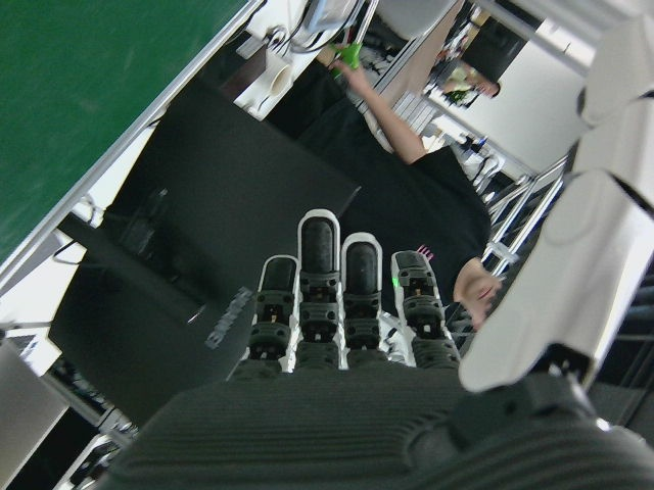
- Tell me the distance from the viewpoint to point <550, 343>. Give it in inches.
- 2.8 in
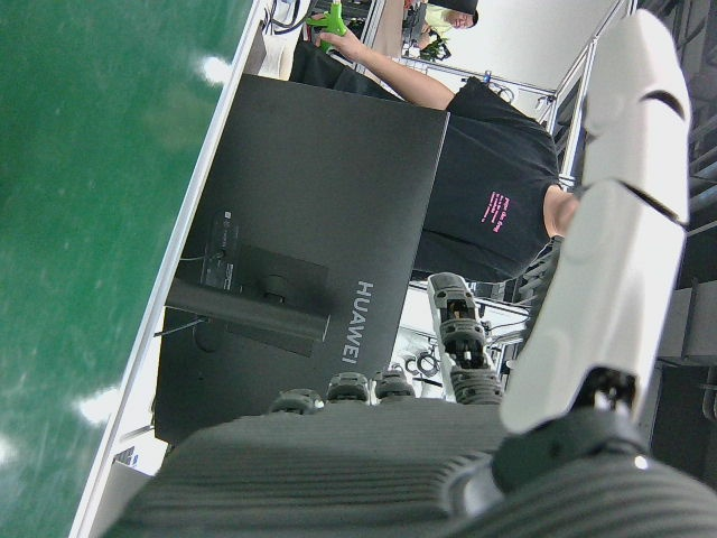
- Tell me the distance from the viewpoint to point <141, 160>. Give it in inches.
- 8.7 in
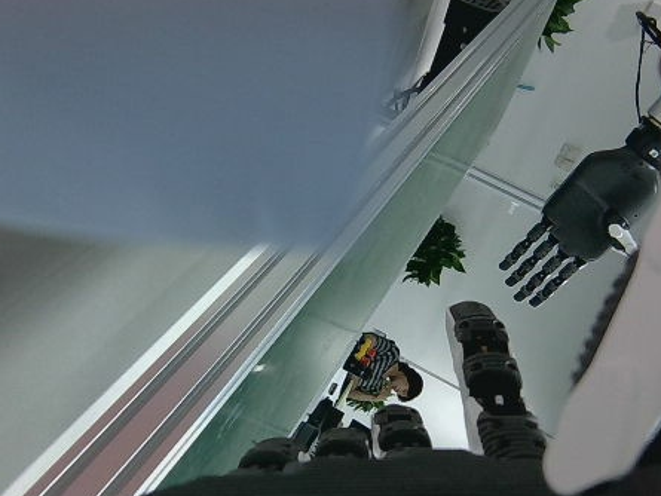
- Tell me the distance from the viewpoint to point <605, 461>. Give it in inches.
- 2.8 in
